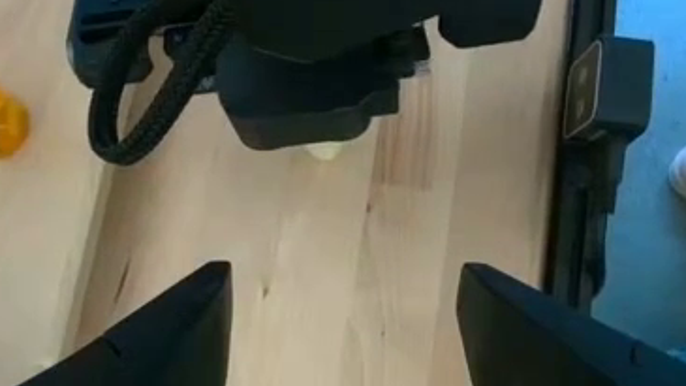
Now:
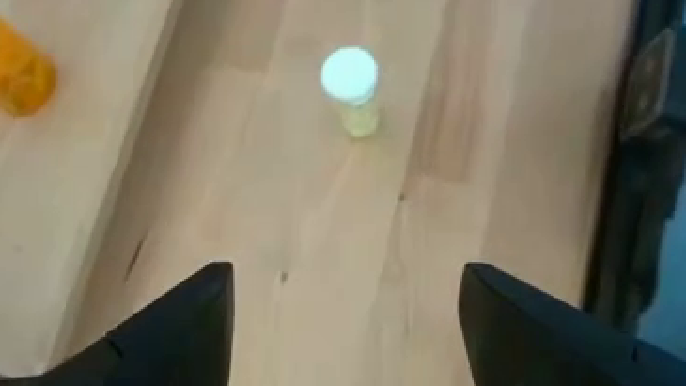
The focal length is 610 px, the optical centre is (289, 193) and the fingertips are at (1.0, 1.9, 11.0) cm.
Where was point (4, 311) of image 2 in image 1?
[1, 347]
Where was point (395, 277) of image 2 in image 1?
[369, 282]
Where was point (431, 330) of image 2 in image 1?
[406, 330]
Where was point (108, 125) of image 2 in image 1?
[85, 160]
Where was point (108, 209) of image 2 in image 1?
[94, 237]
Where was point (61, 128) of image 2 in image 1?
[39, 167]
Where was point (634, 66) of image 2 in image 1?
[571, 74]
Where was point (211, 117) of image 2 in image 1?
[183, 146]
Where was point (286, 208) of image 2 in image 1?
[262, 226]
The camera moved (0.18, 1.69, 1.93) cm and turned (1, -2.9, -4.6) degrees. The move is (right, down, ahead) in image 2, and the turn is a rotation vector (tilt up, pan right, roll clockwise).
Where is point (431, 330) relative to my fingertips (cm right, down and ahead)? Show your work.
Same point in image 1: (406, 330)
Lens distortion: small
With the camera's turn undone = (406, 330) rotated by (-1, 2.9, 4.6) degrees = (427, 353)
Shift in y = 353 - 330 = 23 px
Pixels from centre = 353 - 193 = 160 px
Depth = (focal length * move down - pixels from centre * move ahead) / shift = (610 * 1.69 - 160 * 1.93) / 23 = (1030.9 - 308.8) / 23 = 722.1 / 23 = 31.4 cm
Right of the camera = (x - centre x) * depth / focal length = (431 - 289) * 31.4 / 610 = 7.3 cm
Down from the camera = (y - centre y) * depth / focal length = (330 - 193) * 31.4 / 610 = 7.1 cm
From the fingertips = (right, down, depth) - fingertips = (7.3, 7.1, 31.4) - (1.0, 1.9, 11.0) = (6.3, 5.2, 20.4) cm
Would closing now pinch that exact spot? no
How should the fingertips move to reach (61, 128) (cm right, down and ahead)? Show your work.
Same point in image 1: (39, 167)
Lens distortion: small
With the camera's turn undone = (39, 167) rotated by (-1, 2.9, 4.6) degrees = (77, 160)
Shift in y = 160 - 128 = 32 px
Pixels from centre = 160 - 193 = -33 px
Depth = (focal length * move down - pixels from centre * move ahead) / shift = (610 * 1.69 - (-33) * 1.93) / 32 = (1030.9 - (-63.69)) / 32 = 1094.59 / 32 = 34.2 cm
Right of the camera = (x - centre x) * depth / focal length = (61 - 289) * 34.2 / 610 = -12.8 cm
Down from the camera = (y - centre y) * depth / focal length = (128 - 193) * 34.2 / 610 = -3.6 cm
From the fingertips = (right, down, depth) - fingertips = (-12.8, -3.6, 34.2) - (1.0, 1.9, 11.0) = (-13.8, -5.5, 23.2) cm
Would closing now pinch that exact spot? no
